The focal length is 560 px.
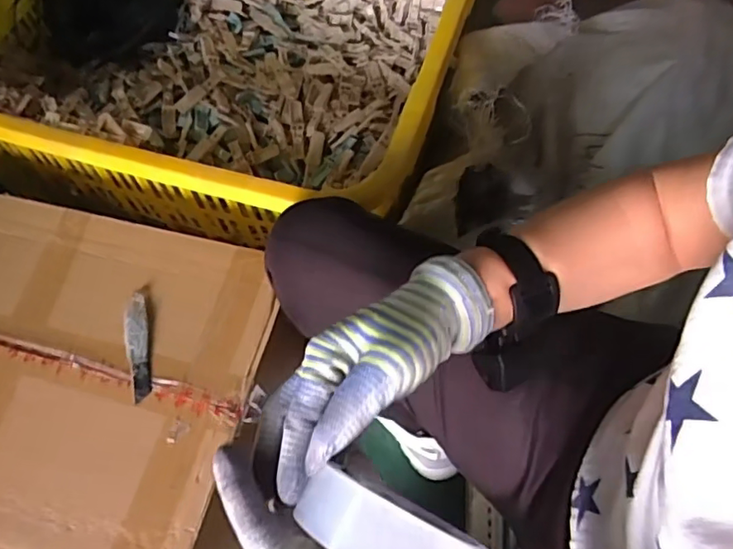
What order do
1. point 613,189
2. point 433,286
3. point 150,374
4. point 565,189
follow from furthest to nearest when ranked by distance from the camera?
point 565,189, point 150,374, point 613,189, point 433,286

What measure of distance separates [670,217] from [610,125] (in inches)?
21.05

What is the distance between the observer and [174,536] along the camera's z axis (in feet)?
1.71

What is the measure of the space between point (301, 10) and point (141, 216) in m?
0.49

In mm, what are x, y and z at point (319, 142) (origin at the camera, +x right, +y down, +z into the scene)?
(-74, -208, 878)

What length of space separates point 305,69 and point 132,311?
520 mm

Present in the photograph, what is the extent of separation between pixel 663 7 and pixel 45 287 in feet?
3.28

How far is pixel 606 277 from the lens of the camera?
0.40 meters

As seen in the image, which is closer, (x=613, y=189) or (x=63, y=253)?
(x=613, y=189)

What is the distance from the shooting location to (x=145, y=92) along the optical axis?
3.005 feet

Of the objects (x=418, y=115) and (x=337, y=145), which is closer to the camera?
(x=418, y=115)

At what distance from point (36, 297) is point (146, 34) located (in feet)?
1.76

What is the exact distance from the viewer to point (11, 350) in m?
0.62

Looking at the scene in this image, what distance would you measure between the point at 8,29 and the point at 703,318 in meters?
1.14

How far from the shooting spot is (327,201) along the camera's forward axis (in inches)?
21.64

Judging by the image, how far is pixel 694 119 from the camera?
0.81 metres

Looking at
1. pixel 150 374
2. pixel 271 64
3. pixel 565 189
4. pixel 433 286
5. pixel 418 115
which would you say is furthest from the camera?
pixel 271 64

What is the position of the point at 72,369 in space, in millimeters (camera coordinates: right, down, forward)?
(-311, 100, 603)

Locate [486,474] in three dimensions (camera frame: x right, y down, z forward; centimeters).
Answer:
(11.3, 18.6, 54.2)

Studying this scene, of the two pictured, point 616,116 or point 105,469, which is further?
point 616,116

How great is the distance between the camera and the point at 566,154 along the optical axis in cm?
86.2

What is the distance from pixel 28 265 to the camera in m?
0.67

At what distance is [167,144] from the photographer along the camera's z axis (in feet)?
2.92
